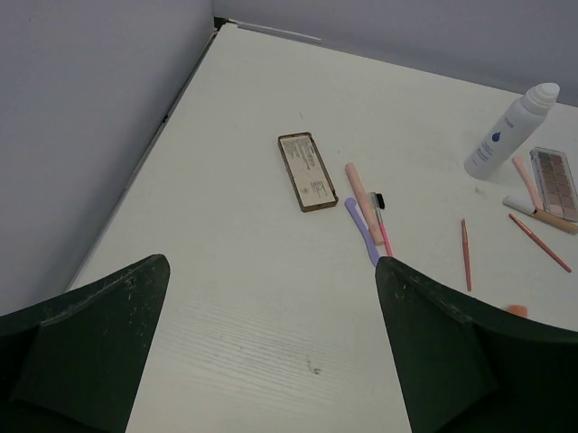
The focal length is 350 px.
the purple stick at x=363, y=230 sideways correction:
Right: 4 inches
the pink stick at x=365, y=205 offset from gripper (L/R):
Right: 4 inches
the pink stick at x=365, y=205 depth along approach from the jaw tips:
10 inches
